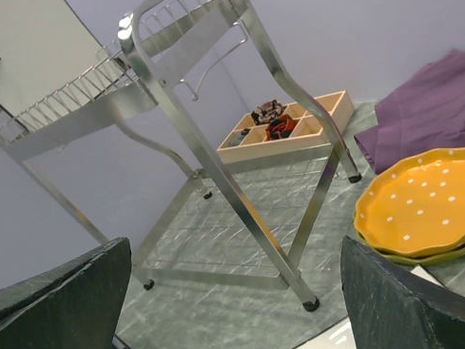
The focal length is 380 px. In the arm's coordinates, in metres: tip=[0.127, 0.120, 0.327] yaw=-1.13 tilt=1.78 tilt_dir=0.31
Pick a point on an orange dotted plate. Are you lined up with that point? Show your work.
Orange dotted plate: at (436, 199)
Spot straight below the gripper: below the image
Error right in the image ≈ 0.122 m
Error up in the image ≈ 0.301 m
Image right, in the arm's axes = (cos(yaw), sin(yaw)) = (cos(-1.13), sin(-1.13)) = (0.427, -0.904)
Image up, in the arm's axes = (-sin(yaw), cos(yaw)) = (0.904, 0.427)
Move = error right * image right + error up * image up = 0.122 * (0.427, -0.904) + 0.301 * (0.904, 0.427) = (0.324, 0.018) m
Target = tip + move = (0.127, 0.120) + (0.324, 0.018) = (0.451, 0.138) m
Distance to move = sqrt(0.324^2 + 0.018^2) = 0.324 m
Lined up (within 0.02 m)? 0.324 >= 0.02, so no
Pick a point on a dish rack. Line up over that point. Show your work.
Dish rack: at (147, 59)
Spot straight below the gripper: below the image
Error right in the image ≈ -0.067 m
Error up in the image ≈ 0.229 m
Image right, in the arm's axes = (cos(yaw), sin(yaw)) = (cos(-1.13), sin(-1.13)) = (0.427, -0.904)
Image up, in the arm's axes = (-sin(yaw), cos(yaw)) = (0.904, 0.427)
Move = error right * image right + error up * image up = -0.067 * (0.427, -0.904) + 0.229 * (0.904, 0.427) = (0.178, 0.158) m
Target = tip + move = (0.127, 0.120) + (0.178, 0.158) = (0.305, 0.278) m
Distance to move = sqrt(0.178^2 + 0.158^2) = 0.238 m
Already lined up (within 0.02 m)? 0.238 >= 0.02, so no
